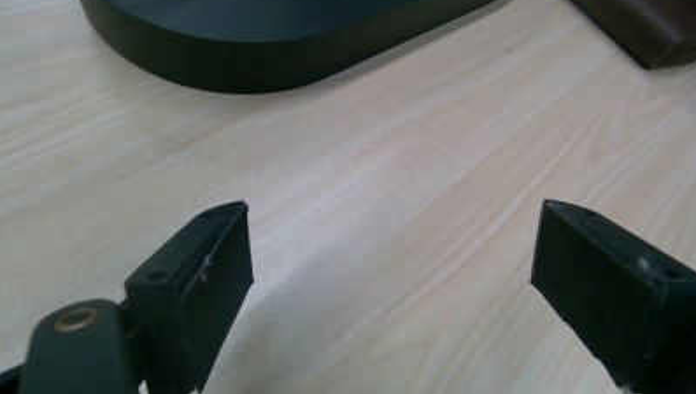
Does the surface at column 283, row 11 lie farther from the camera than the surface at column 295, row 67? (yes/no)
Answer:
Yes.
How far off is the pouch near column 660, row 27 from whoever took this picture? Answer in inches.
Answer:
Roughly 9.1 inches.
Along the viewing direction, how far away is the surface at column 46, row 109? Answer in inches.
Answer:
Roughly 6.0 inches.
closest to cam between the surface at column 428, row 303 and the surface at column 607, row 137?
Answer:
The surface at column 428, row 303.
i need the depth for the surface at column 279, row 296
Answer in inches.
Answer:
Roughly 5.3 inches.
Along the viewing direction, how far away is the surface at column 581, row 368? Answer in inches.
Answer:
Roughly 5.6 inches.
distance from the pouch near column 660, row 27 to the surface at column 279, row 296? Answer in inches.
Answer:
Roughly 11.0 inches.
